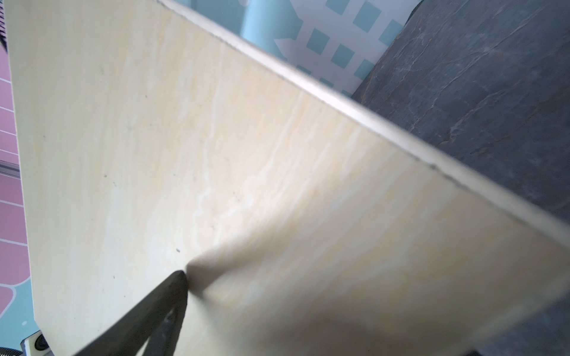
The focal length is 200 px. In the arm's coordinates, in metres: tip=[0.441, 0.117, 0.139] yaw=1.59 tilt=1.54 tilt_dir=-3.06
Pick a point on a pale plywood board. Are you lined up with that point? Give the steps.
Pale plywood board: at (202, 157)
Spot straight below the gripper: (281, 287)
Gap right in the picture ≈ 0.039 m, after correcting for the viewing angle (in raw pixels, the point is left of the landing spot)
Gap up in the picture ≈ 0.015 m
Picture right, in the arm's axes = (cos(yaw), sin(yaw)) = (cos(1.59), sin(1.59)) = (-0.019, 1.000)
Picture up, in the arm's axes = (-sin(yaw), cos(yaw)) = (-1.000, -0.019)
Move = gap right · picture right + gap up · picture up = 0.039 · (-0.019, 1.000) + 0.015 · (-1.000, -0.019) = (-0.016, 0.039) m
Target = tip + move = (0.441, 0.117) + (-0.016, 0.039) = (0.425, 0.156) m
Length of the move = √((-0.016)² + 0.039²) = 0.042 m
Lined up (within 0.02 m)? 0.042 ≥ 0.02, so no
